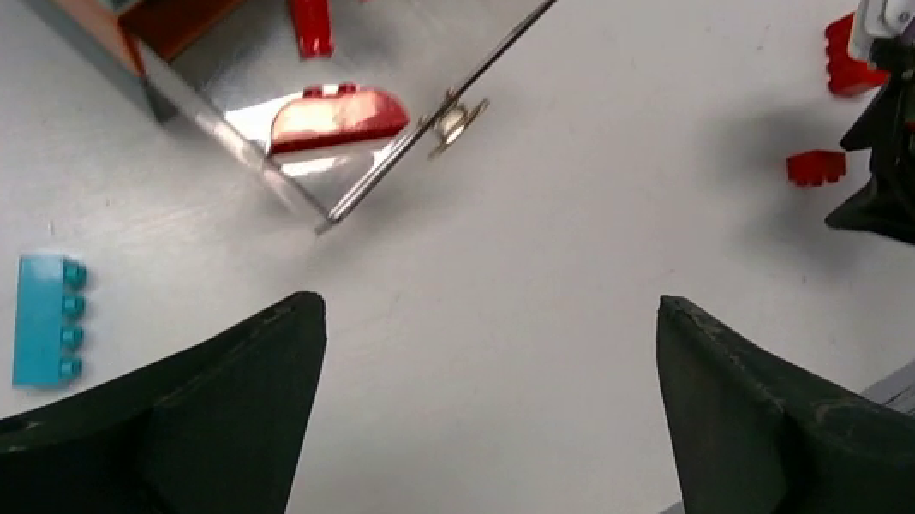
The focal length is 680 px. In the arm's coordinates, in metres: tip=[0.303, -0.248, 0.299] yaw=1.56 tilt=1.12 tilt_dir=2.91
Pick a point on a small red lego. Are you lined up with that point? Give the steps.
Small red lego: at (309, 0)
Where the gripper would land, going straight down: (318, 341)
Error right in the image ≈ -0.027 m
Error up in the image ≈ 0.160 m
Image right, in the arm's axes = (cos(yaw), sin(yaw)) = (cos(1.56), sin(1.56)) = (0.011, 1.000)
Image up, in the arm's axes = (-sin(yaw), cos(yaw)) = (-1.000, 0.011)
Move = error right · image right + error up · image up = -0.027 · (0.011, 1.000) + 0.160 · (-1.000, 0.011) = (-0.160, -0.025) m
Target = tip + move = (0.303, -0.248) + (-0.160, -0.025) = (0.143, -0.273) m
Length of the move = √((-0.160)² + (-0.025)²) = 0.162 m
Lined up (within 0.02 m)? 0.162 ≥ 0.02, so no
